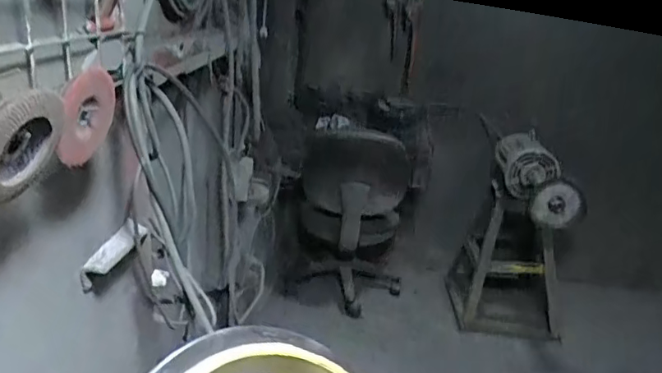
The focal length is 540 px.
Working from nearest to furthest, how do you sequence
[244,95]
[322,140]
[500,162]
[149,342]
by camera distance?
1. [149,342]
2. [244,95]
3. [322,140]
4. [500,162]

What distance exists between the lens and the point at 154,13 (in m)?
0.89

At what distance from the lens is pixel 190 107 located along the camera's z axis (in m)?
1.00

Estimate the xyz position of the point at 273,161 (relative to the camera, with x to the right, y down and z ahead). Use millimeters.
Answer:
(-182, -80, 1714)

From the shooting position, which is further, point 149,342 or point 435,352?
point 435,352

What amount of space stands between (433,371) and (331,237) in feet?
1.88

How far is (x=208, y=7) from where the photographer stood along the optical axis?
3.388ft

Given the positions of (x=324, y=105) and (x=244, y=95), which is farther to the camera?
(x=324, y=105)

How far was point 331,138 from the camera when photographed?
1789 millimetres

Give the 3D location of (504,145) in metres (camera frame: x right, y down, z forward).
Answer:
(0.675, -0.161, 2.092)

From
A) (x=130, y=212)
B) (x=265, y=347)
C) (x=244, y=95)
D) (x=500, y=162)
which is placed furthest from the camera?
(x=500, y=162)

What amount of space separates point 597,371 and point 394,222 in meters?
0.83

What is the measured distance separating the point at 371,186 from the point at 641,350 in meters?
1.05

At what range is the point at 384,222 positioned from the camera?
1.97 meters

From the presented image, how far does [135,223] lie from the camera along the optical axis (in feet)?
2.35

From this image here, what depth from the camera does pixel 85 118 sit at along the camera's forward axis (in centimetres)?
50.8

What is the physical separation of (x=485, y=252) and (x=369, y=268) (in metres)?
0.50

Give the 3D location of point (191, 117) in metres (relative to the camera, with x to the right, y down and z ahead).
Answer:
(-0.264, -0.132, 1.022)

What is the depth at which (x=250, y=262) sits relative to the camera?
1.50 m

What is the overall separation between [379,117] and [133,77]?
1508 millimetres

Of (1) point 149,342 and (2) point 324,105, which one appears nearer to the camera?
(1) point 149,342

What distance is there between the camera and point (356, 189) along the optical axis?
1.87 meters

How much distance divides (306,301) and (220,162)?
1115 mm
